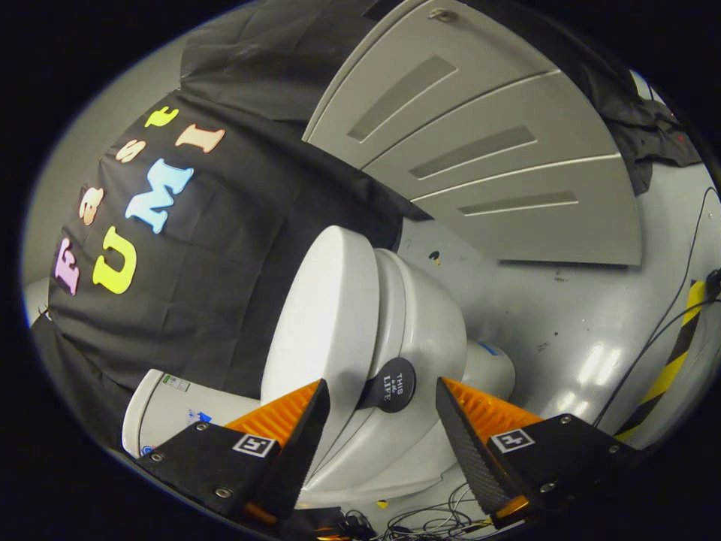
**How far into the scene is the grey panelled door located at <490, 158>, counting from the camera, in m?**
0.258

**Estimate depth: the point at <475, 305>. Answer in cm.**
63.3

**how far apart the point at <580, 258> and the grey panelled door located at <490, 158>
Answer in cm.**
30.8

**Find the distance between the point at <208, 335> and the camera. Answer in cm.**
86.4

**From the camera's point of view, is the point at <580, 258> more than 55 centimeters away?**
No.

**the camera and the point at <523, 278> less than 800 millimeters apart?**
Yes.

